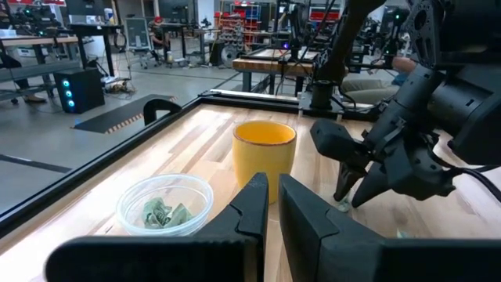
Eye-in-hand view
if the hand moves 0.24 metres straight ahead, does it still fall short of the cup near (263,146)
no
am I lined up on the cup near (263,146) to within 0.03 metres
no
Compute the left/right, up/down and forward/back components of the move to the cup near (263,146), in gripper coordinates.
0.002 metres to the right, then 0.053 metres down, then 0.193 metres forward
